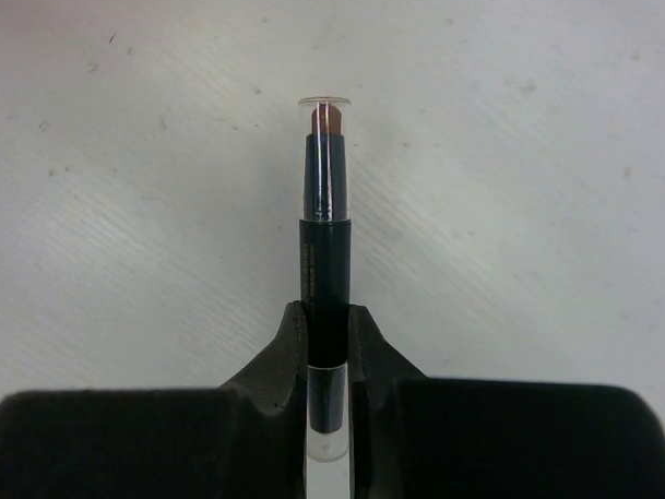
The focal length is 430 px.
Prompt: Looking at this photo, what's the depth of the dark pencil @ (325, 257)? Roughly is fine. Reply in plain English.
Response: Its depth is about 131 millimetres.

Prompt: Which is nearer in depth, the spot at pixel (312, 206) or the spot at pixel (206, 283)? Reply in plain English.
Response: Looks like the spot at pixel (312, 206).

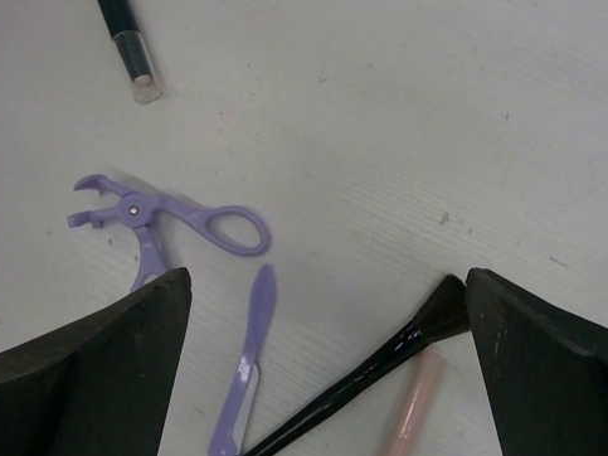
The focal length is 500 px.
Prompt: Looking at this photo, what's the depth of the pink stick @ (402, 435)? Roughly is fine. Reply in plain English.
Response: Its depth is about 250 millimetres.

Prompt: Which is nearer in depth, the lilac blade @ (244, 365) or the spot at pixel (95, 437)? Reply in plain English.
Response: Looks like the spot at pixel (95, 437).

